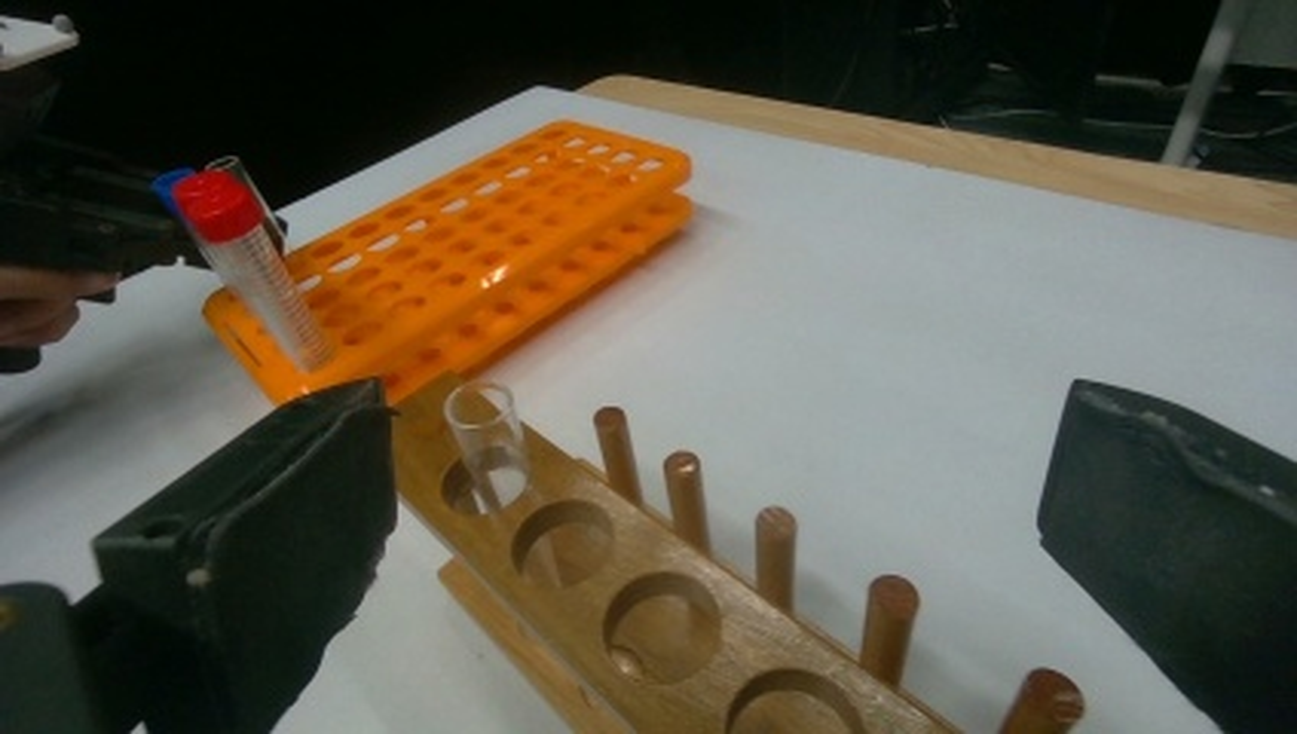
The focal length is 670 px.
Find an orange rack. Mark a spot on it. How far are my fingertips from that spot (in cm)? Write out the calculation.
Where the fingertips would meet: pixel (699, 417), depth ≈ 11.2 cm
Orange rack: pixel (429, 282), depth ≈ 31.2 cm
Ahead = object depth - fingertip depth = 31.2 - 11.2 = 20.0 cm
Right of the fingertips ≈ -11.1 cm
Down from the fingertips ≈ -4.8 cm
Straight-line distance = sqrt(ahead^2 + right^2 + down^2) = sqrt(20.0^2 + (-11.1)^2 + (-4.8)^2) = 23.4 cm
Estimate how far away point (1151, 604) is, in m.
0.071
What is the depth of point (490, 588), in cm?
14.2
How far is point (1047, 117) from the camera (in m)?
1.726
